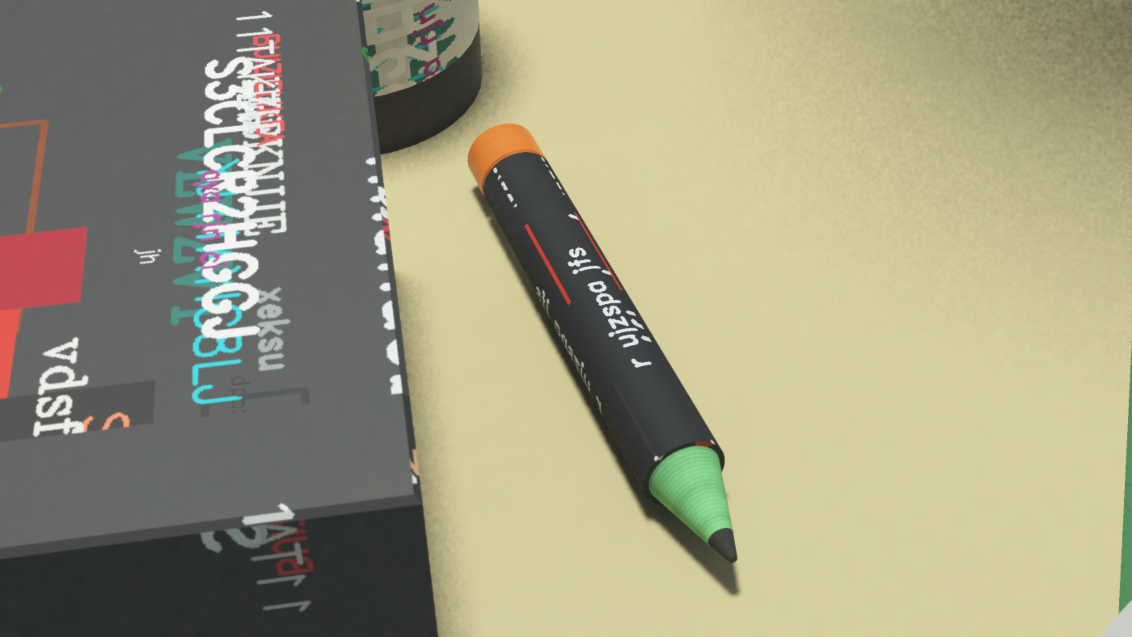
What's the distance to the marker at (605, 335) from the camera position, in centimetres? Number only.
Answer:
27.7
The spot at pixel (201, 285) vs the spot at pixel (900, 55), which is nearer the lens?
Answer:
spot at pixel (201, 285)
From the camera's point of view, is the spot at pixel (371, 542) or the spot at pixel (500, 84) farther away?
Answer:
spot at pixel (500, 84)
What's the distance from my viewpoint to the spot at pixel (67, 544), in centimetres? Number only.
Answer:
16.3
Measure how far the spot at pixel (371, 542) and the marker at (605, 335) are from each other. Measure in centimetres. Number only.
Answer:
11.3
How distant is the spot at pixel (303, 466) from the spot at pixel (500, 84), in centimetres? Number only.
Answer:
20.2
